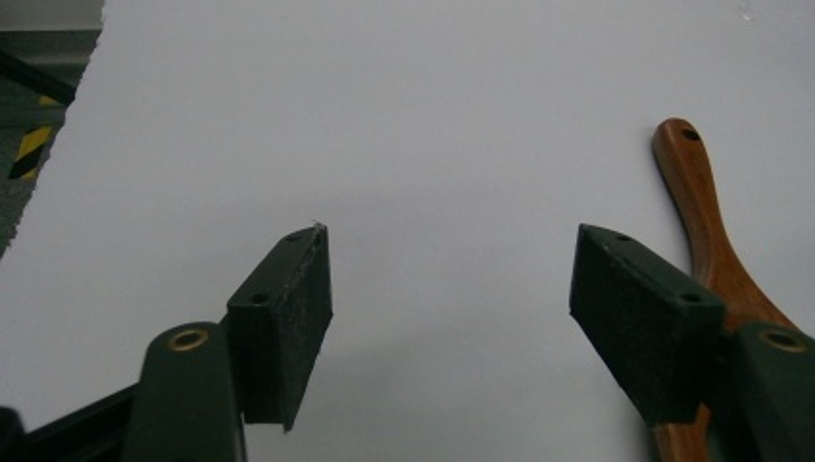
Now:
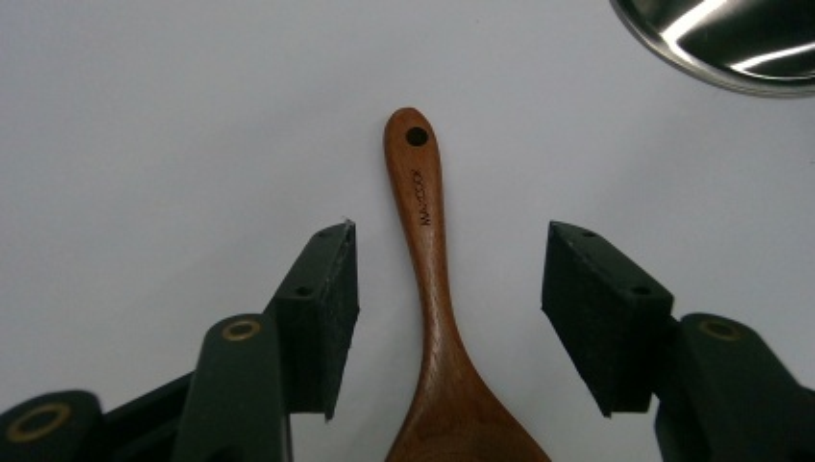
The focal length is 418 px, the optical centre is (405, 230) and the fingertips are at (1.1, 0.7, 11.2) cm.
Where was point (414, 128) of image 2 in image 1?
[686, 129]
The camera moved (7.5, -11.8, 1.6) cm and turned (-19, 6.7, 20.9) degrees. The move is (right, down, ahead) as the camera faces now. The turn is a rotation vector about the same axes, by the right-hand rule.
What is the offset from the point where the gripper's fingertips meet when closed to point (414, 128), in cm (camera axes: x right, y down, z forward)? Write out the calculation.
In image 1: (686, 129)
Lens distortion: small
Corrected for the turn = (686, 129) rotated by (19, -6.7, -20.9) degrees = (580, -124)
Disparity in y = -124 - 128 = -252 px
Pixels from centre = -124 - 230 = -354 px
Depth = (focal length · move down - pixels from centre · move ahead) / disparity = (418 · (-11.8) - (-354) · 1.6) / (-252) = (-4932.4 - (-566.4)) / (-252) = -4366 / (-252) = 17.3 cm
Right of the camera = (x - centre x) · depth / focal length = (414 - 405) · 17.3 / 418 = 0.4 cm
Down from the camera = (y - centre y) · depth / focal length = (128 - 230) · 17.3 / 418 = -4.2 cm
Offset = (right, down, depth) - fingertips = (0.4, -4.2, 17.3) - (1.1, 0.7, 11.2) = (-0.7, -4.9, 6.1) cm
Between the fingers? no
